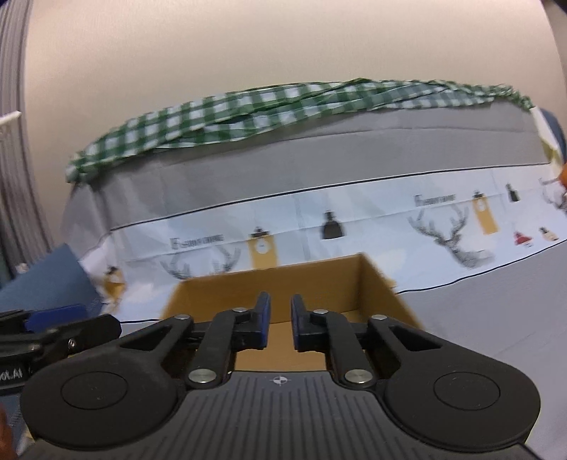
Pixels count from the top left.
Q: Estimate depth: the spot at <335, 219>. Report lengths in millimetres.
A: 598
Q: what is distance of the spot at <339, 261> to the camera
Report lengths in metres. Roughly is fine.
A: 0.37
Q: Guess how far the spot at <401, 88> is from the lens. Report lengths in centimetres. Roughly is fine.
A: 57
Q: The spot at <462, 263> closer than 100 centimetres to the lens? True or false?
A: True
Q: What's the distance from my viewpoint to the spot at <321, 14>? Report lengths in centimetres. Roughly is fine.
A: 60
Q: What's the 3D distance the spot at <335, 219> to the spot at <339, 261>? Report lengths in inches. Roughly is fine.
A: 10
